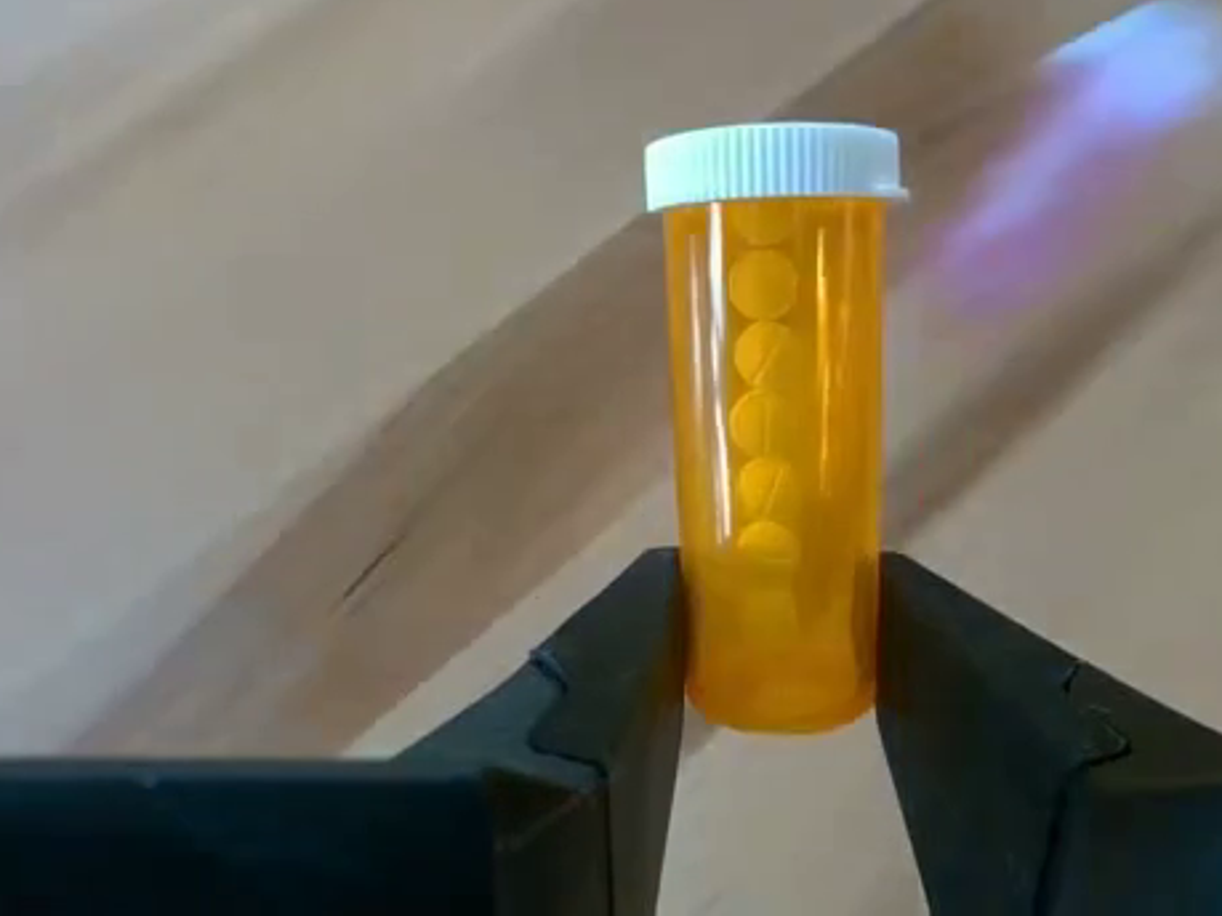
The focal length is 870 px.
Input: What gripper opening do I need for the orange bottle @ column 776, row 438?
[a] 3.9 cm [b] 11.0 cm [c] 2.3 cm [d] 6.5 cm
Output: [c] 2.3 cm
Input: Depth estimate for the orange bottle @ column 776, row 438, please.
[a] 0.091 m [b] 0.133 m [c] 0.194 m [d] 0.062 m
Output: [a] 0.091 m
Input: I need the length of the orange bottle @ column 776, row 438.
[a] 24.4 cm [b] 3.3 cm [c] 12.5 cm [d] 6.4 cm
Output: [d] 6.4 cm
